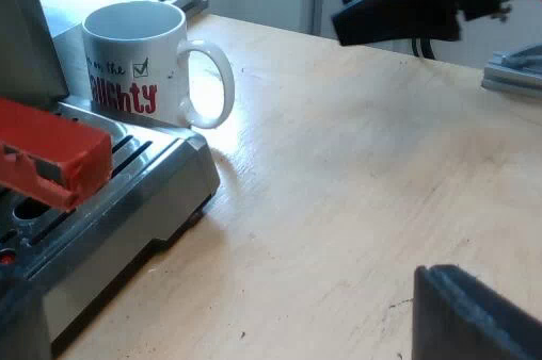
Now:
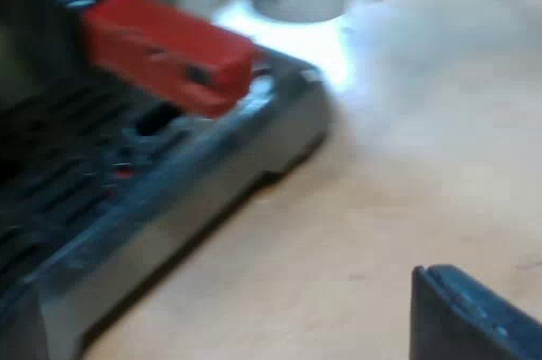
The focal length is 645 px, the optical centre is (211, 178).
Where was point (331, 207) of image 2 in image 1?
[217, 268]
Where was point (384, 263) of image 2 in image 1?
[270, 317]
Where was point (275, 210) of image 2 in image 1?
[165, 277]
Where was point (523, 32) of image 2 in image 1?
[378, 90]
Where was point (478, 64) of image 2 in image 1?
[341, 122]
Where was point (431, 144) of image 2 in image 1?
[305, 199]
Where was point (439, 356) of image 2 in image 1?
on the gripper
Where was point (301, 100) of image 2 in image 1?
[180, 170]
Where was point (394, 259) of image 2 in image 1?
[278, 312]
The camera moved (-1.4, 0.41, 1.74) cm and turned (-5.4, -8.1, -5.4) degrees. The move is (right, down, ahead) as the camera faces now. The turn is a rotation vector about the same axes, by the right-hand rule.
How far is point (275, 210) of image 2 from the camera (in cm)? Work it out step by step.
Match in image 1: (165, 277)
Lens distortion: small
With the camera's turn undone = (165, 277) rotated by (5.4, 8.1, 5.4) degrees = (250, 215)
Disparity in x = 250 - 275 = -25 px
Pixels from centre = 250 - 211 = 39 px
Depth = (focal length · move right - pixels from centre · move ahead) / disparity = (645 · (-1.4) - 39 · 1.74) / (-25) = (-903 - 67.86) / (-25) = -970.86 / (-25) = 38.8 cm
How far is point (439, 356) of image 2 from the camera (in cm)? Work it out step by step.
Match in image 1: it moves with the camera, so can't triangulate
Depth ≈ 10.8 cm
